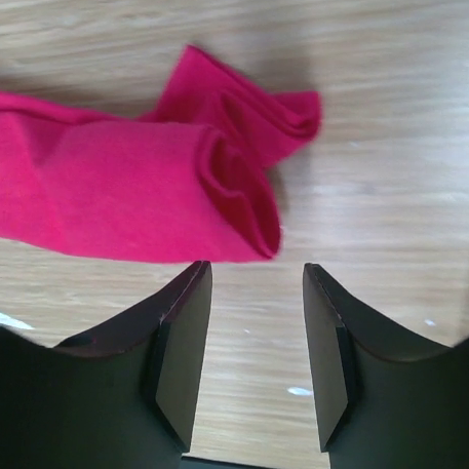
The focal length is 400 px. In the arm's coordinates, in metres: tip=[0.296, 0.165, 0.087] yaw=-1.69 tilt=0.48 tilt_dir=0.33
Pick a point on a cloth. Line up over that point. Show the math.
Cloth: pixel (165, 186)
Where the gripper would land: (280, 214)
Offset right in the picture ≈ -0.044 m
Offset up in the picture ≈ 0.021 m
Picture right, in the arm's axes = (cos(yaw), sin(yaw)) = (cos(-1.69), sin(-1.69)) = (-0.119, -0.993)
Picture up, in the arm's axes = (-sin(yaw), cos(yaw)) = (0.993, -0.119)
Move = offset right · picture right + offset up · picture up = -0.044 · (-0.119, -0.993) + 0.021 · (0.993, -0.119) = (0.026, 0.041) m
Goal = tip + move = (0.296, 0.165) + (0.026, 0.041) = (0.322, 0.206) m
Length of the move = √(0.026² + 0.041²) = 0.049 m
Lined up to begin with (within 0.02 m)? 0.049 ≥ 0.02, so no
